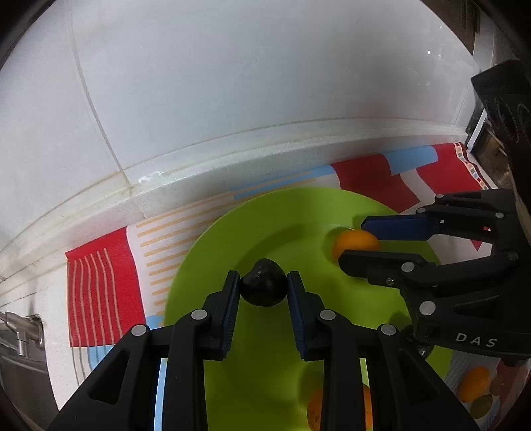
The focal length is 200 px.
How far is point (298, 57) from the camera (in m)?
0.115
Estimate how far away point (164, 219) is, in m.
0.159
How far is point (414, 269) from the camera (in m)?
0.073
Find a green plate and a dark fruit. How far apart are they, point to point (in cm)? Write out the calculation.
Green plate: pixel (265, 348), depth ≈ 11.2 cm
Dark fruit: pixel (264, 287), depth ≈ 10.3 cm
Offset across the image ≈ 4.6 cm
Depth offset = 11.2 − 10.3 = 0.9 cm
Straight-line distance = √(offset across the image² + depth offset²) = √(4.6² + 0.9²) = 4.7 cm
